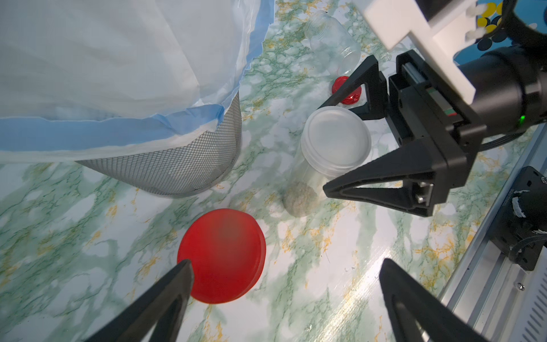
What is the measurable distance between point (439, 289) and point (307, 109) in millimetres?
348

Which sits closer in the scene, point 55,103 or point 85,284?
point 55,103

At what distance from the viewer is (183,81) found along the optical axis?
112mm

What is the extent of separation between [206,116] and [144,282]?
23.5cm

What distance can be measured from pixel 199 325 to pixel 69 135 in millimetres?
239

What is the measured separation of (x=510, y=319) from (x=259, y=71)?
566 millimetres

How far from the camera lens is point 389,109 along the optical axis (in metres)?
0.207

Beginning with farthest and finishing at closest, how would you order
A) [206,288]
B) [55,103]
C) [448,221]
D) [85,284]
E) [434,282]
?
1. [448,221]
2. [434,282]
3. [85,284]
4. [206,288]
5. [55,103]

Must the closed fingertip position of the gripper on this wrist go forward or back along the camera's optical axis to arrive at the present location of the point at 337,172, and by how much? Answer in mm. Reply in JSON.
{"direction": "forward", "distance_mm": 56}

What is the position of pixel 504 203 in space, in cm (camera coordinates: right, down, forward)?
(40.9, 7.6, 35.2)

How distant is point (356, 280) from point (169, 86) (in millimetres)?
312

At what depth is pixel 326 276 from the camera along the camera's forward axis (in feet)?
0.894

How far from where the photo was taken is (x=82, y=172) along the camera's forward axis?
28.7cm

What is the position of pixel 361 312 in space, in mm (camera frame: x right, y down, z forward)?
(107, 194, 261)

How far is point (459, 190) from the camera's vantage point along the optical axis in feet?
1.171

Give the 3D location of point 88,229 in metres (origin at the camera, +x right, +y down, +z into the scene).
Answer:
(-0.265, 0.088, 0.260)

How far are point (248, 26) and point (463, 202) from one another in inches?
17.42

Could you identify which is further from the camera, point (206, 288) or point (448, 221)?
point (448, 221)

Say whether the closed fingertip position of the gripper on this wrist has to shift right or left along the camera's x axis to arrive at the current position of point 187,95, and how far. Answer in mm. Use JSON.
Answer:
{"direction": "left", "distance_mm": 61}

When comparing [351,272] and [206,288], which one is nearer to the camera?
[206,288]

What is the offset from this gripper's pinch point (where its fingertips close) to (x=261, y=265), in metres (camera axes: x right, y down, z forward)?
(-0.018, 0.033, 0.067)

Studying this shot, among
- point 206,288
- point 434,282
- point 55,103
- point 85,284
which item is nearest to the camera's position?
point 55,103

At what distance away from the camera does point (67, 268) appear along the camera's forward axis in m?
0.241

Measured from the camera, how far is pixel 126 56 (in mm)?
86

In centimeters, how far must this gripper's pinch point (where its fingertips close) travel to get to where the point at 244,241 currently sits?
7.4

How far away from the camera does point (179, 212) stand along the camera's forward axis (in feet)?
0.927

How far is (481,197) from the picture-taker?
0.356m
